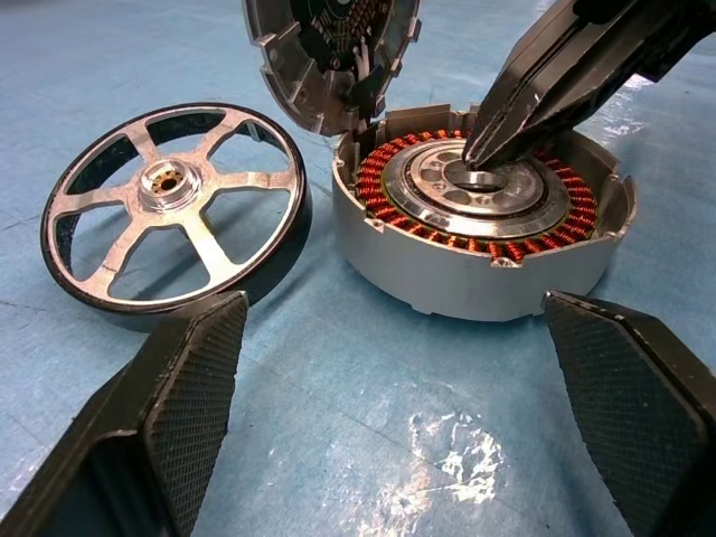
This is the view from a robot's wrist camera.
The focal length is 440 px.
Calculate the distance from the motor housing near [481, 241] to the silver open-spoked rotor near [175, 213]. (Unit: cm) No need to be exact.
~9 centimeters
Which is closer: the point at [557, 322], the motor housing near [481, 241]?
The point at [557, 322]
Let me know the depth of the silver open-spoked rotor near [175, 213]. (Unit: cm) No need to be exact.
~13 centimeters
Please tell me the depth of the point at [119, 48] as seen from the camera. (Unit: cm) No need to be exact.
~31 centimeters
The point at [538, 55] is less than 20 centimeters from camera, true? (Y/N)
Y
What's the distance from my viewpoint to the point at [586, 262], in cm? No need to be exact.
~12 centimeters
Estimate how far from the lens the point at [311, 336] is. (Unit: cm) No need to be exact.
~13 centimeters
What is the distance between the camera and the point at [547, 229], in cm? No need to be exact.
~13 centimeters
